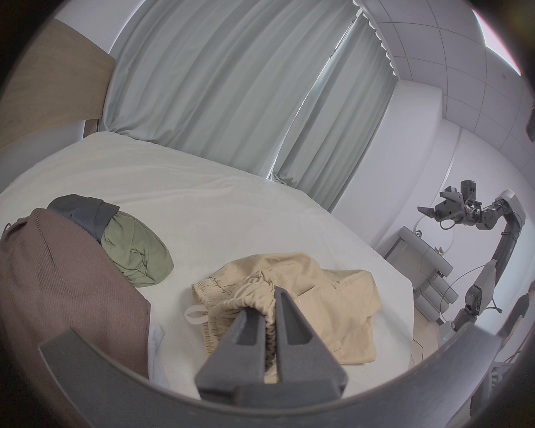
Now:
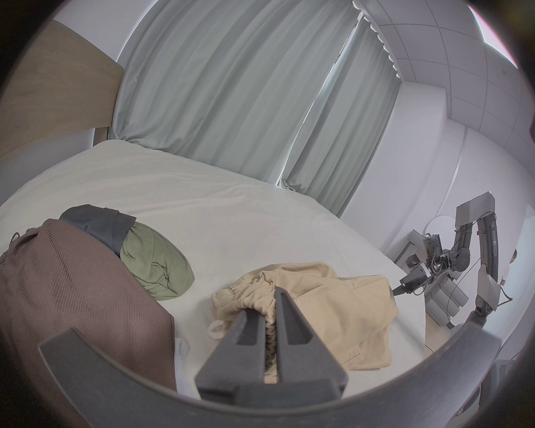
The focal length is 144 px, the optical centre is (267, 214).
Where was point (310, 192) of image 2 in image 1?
[301, 186]
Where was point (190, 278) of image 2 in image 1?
[168, 266]
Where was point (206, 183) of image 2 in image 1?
[193, 174]
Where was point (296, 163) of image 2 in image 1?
[287, 157]
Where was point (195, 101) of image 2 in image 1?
[186, 92]
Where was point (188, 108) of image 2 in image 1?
[179, 99]
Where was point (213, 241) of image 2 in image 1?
[195, 230]
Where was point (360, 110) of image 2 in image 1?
[354, 105]
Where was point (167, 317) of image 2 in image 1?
[144, 303]
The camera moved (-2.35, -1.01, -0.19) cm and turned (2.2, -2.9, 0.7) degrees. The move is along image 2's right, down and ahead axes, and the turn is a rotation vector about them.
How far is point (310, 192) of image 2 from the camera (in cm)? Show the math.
In image 1: (301, 186)
Lens distortion: small
Corrected for the turn = (301, 186) rotated by (-2.2, 2.9, -0.7) degrees = (308, 191)
Shift in x = 308 - 310 = -2 px, too small to triangulate
Depth by eye ≈ 171.6 cm
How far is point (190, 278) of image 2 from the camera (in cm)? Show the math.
In image 1: (168, 266)
Lens distortion: too large to triangulate
Depth by eye ≈ 20.3 cm
